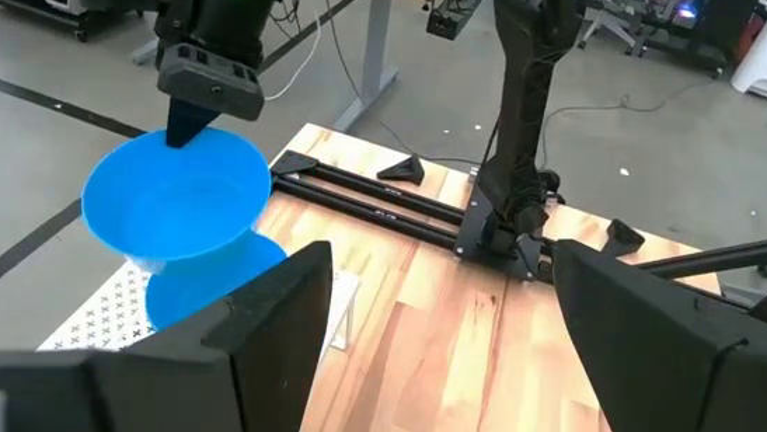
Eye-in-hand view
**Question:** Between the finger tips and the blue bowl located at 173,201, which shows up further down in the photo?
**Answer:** the finger tips

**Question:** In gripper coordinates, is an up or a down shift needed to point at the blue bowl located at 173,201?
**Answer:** down

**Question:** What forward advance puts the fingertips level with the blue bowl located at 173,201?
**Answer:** 22.8 cm

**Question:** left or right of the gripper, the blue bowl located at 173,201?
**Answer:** left

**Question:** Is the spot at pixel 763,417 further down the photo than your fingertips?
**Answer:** yes

